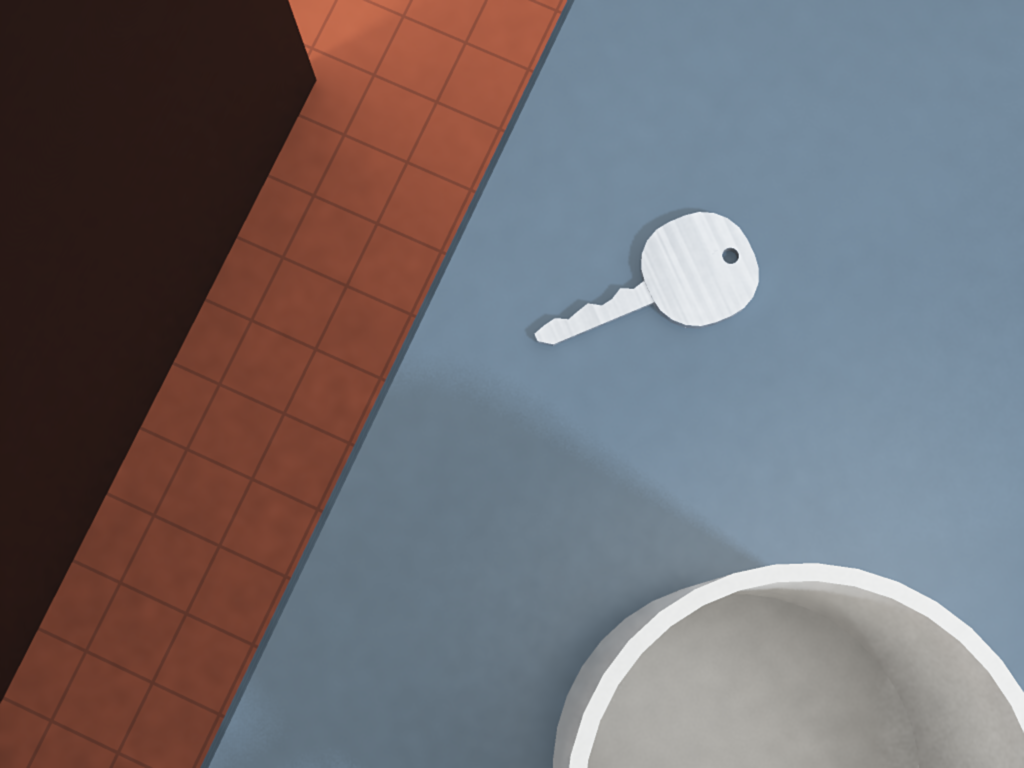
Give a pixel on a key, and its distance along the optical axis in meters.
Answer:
(677, 279), 0.325 meters

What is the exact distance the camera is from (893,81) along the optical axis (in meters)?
0.34

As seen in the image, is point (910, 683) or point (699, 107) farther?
point (699, 107)

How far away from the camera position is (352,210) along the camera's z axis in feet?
3.55

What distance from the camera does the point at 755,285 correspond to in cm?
32.5

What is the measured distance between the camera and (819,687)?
0.31 meters

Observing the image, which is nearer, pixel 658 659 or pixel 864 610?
pixel 864 610

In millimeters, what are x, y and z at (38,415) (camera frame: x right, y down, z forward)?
(-291, 19, 856)

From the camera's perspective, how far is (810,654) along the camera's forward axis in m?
0.31

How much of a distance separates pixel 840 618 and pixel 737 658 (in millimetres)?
25

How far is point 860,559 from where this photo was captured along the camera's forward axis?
0.32 metres

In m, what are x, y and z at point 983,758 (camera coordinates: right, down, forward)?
(0.088, 0.070, 0.261)

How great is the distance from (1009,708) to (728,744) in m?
0.08

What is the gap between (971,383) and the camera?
324 millimetres

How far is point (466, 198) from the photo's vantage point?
108.5 centimetres

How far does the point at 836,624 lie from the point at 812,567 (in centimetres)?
7.5

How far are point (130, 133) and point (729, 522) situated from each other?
0.59m

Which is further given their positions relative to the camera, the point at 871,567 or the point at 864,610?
the point at 871,567
